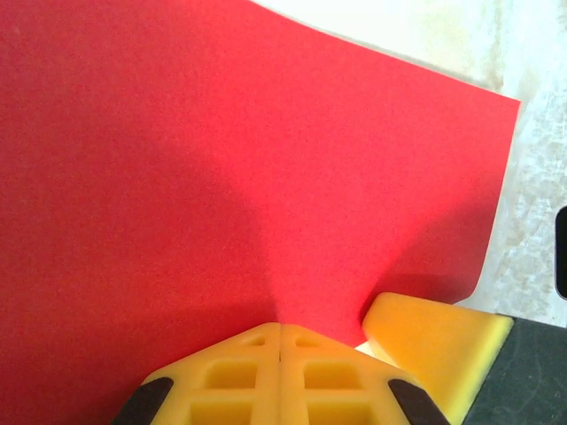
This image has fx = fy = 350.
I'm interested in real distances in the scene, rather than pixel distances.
The straight-line distance between pixel [276, 326] and pixel [94, 271] is five centimetres.
The segment joining pixel [282, 39] and pixel [504, 345] has a length of nine centimetres.
The z-distance from the camera to pixel [225, 133] is seven centimetres.
Looking through the camera, pixel [504, 345] is about nine centimetres away.
The distance from the camera to pixel [275, 34] is eight centimetres.
The straight-line distance between pixel [275, 34] and pixel [157, 225] is five centimetres.
